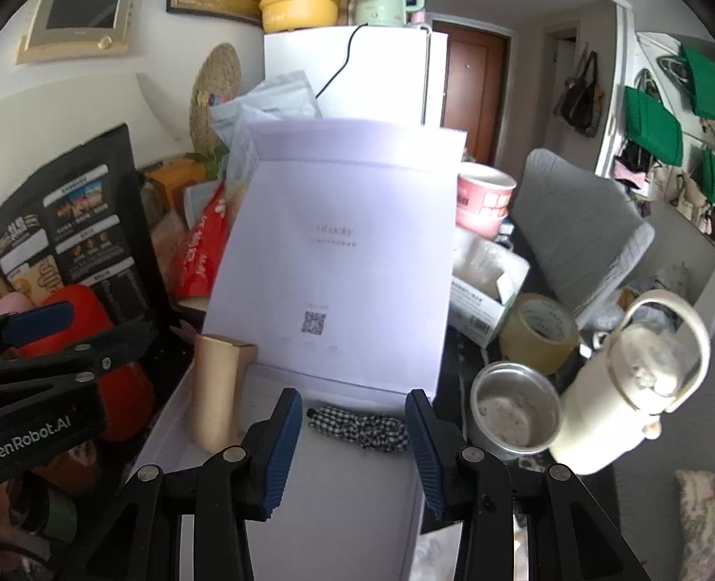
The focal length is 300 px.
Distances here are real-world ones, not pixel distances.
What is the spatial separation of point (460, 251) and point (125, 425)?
1.390 ft

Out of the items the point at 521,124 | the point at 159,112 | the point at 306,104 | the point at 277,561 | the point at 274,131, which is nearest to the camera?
the point at 277,561

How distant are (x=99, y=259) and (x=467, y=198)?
1.360ft

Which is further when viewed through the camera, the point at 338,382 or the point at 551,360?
the point at 551,360

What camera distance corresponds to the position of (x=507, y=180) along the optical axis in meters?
0.33

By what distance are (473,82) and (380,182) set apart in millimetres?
3614

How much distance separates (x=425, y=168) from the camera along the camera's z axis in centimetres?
28.7

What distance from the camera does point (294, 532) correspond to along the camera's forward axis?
181 millimetres

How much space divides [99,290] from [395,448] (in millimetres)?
339

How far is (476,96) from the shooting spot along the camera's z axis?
281.3 cm

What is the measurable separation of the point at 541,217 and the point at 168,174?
0.74 m

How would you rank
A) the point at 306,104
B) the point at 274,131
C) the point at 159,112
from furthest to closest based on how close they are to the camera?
the point at 159,112, the point at 306,104, the point at 274,131

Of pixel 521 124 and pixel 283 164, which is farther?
pixel 521 124

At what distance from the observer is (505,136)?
277.6cm

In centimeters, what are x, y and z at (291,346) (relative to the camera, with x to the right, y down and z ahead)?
(-5.7, 4.7, 25.1)

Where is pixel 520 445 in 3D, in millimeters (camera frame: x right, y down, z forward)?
(165, 151, 240)

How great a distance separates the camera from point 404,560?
0.14 metres

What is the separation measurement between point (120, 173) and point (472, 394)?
1.269 feet

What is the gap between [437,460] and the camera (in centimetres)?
7.6

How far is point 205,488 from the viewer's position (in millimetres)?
57

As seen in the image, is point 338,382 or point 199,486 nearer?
point 199,486

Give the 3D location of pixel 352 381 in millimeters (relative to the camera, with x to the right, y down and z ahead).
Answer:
(-4, 74, 239)

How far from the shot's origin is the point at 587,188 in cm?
45.9
